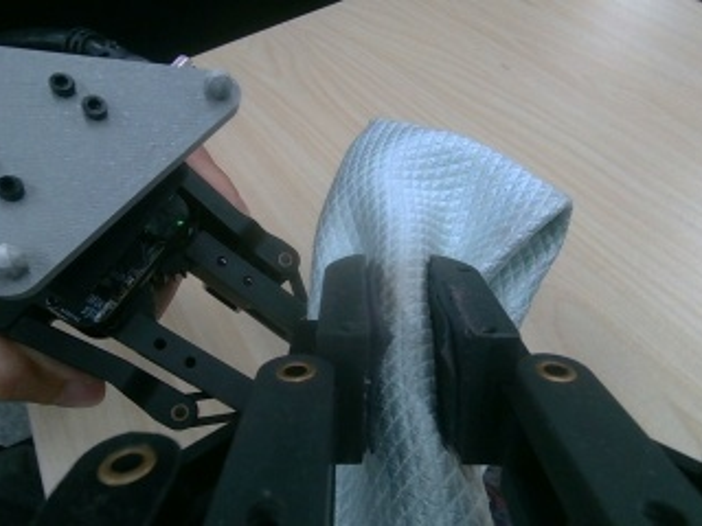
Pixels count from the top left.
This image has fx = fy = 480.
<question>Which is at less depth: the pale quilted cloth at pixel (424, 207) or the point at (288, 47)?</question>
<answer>The pale quilted cloth at pixel (424, 207) is nearer.</answer>
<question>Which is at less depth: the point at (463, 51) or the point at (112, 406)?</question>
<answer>The point at (112, 406) is nearer.</answer>
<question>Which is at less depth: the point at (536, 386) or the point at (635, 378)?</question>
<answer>The point at (536, 386) is nearer.</answer>
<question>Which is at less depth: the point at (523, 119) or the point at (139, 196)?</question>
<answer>The point at (139, 196) is nearer.</answer>
